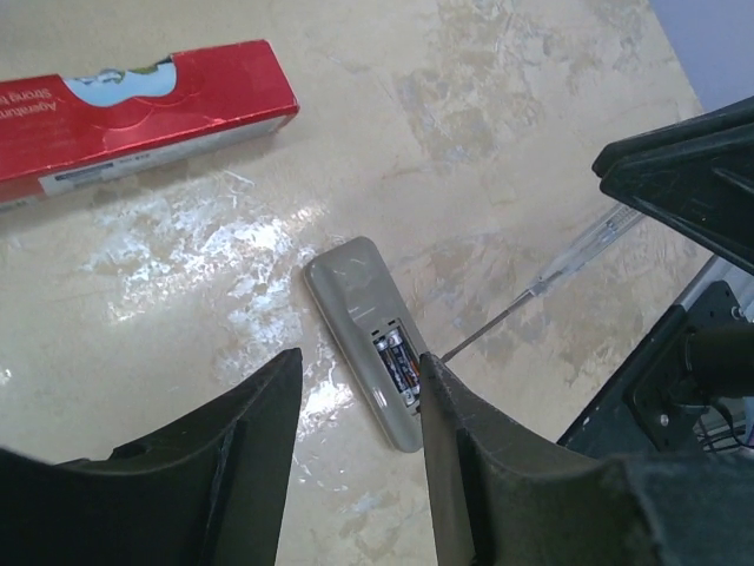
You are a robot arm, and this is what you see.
Prompt: For someone facing the lens head-on, which arm, right or left, could reach the red box at [74, 132] without crossing their body?
Response: right

Prompt: Of right or left, which half of the picture contains the red box at [74, 132]?
Response: left

